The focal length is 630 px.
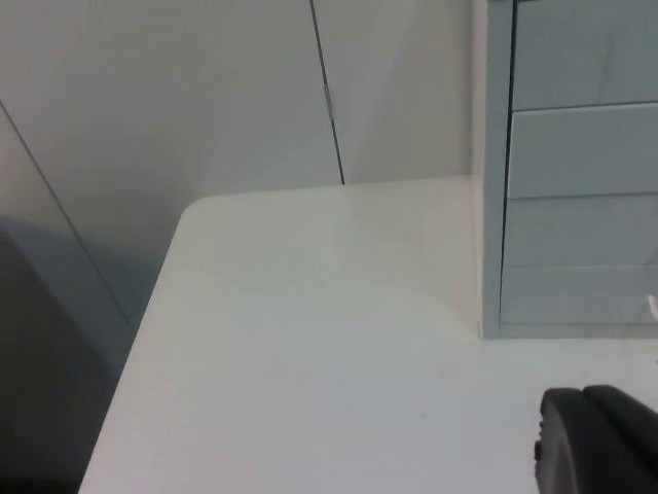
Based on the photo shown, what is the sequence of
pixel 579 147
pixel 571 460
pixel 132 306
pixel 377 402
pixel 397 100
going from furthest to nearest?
pixel 132 306, pixel 397 100, pixel 377 402, pixel 579 147, pixel 571 460

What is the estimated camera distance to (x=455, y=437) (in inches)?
21.06

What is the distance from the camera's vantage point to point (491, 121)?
43.1 cm

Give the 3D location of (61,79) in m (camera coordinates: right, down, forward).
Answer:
(-0.315, -0.207, 0.738)

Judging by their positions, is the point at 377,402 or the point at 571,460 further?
the point at 377,402

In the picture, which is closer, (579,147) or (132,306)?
(579,147)

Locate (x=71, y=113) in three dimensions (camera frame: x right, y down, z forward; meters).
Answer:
(-0.317, -0.175, 0.771)

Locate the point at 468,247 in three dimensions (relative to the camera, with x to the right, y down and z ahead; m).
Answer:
(0.151, -0.012, 0.703)

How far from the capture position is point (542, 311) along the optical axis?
1.857ft

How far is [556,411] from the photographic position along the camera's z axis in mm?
108

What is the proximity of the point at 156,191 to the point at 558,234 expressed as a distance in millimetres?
547

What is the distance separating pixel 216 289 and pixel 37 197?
33.7cm

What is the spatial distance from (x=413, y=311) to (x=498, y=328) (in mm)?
91

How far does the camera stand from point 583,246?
506mm

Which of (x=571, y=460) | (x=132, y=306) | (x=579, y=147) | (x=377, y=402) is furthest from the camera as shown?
(x=132, y=306)

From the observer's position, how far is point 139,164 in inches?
32.21

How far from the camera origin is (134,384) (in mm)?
627

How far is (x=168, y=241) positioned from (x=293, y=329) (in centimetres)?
34.1

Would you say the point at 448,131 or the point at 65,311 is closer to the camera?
the point at 448,131

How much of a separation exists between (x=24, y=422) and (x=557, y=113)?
1252 mm

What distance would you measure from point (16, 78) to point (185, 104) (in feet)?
0.64

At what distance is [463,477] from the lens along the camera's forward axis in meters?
0.51

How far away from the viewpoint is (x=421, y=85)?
71.0cm
